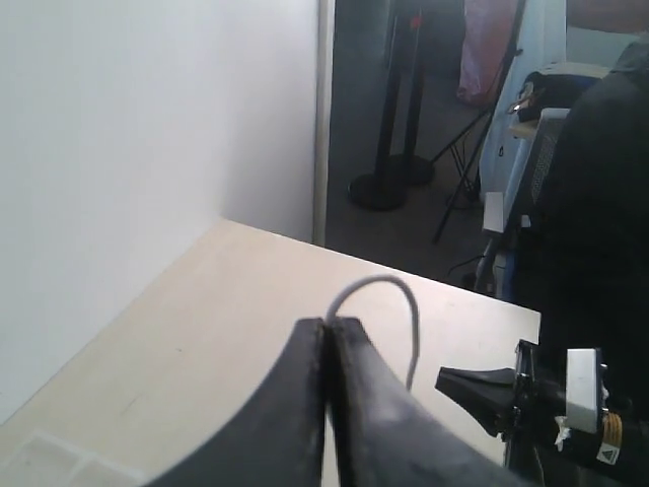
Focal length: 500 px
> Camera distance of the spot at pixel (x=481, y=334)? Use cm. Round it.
91 centimeters
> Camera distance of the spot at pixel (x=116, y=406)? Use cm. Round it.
74 centimeters
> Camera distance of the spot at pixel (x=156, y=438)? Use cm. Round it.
71 centimeters
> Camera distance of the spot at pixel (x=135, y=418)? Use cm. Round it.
73 centimeters
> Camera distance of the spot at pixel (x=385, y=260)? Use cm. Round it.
234 centimeters
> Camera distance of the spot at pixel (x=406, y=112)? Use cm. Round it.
291 centimeters
